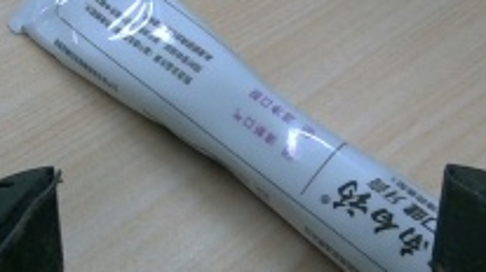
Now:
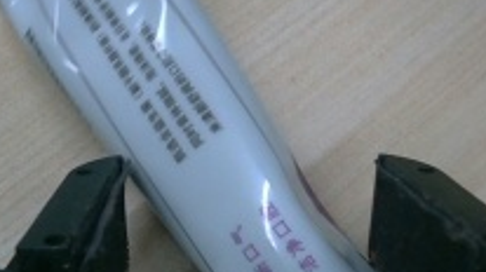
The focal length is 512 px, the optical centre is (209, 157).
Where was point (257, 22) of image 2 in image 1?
[250, 24]
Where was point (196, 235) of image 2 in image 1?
[205, 122]
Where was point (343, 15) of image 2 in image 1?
[312, 21]
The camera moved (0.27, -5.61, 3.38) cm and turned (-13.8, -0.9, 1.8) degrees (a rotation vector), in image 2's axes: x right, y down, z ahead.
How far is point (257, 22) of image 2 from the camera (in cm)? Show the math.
In image 1: (250, 24)
Lens distortion: small
Corrected for the turn = (250, 24) rotated by (13.8, 0.9, -1.8) degrees = (256, -121)
Shift in y = -121 - 22 = -143 px
Pixels from centre = -121 - 157 = -278 px
Depth = (focal length * move down - pixels from centre * move ahead) / shift = (512 * (-5.61) - (-278) * 3.38) / (-143) = (-2872.32 - (-939.64)) / (-143) = -1932.68 / (-143) = 13.5 cm
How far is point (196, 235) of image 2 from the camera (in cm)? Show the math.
In image 1: (205, 122)
Lens distortion: small
Corrected for the turn = (205, 122) rotated by (13.8, 0.9, -1.8) degrees = (210, -6)
Shift in y = -6 - 235 = -241 px
Pixels from centre = -6 - 157 = -163 px
Depth = (focal length * move down - pixels from centre * move ahead) / shift = (512 * (-5.61) - (-163) * 3.38) / (-241) = (-2872.32 - (-550.94)) / (-241) = -2321.38 / (-241) = 9.6 cm
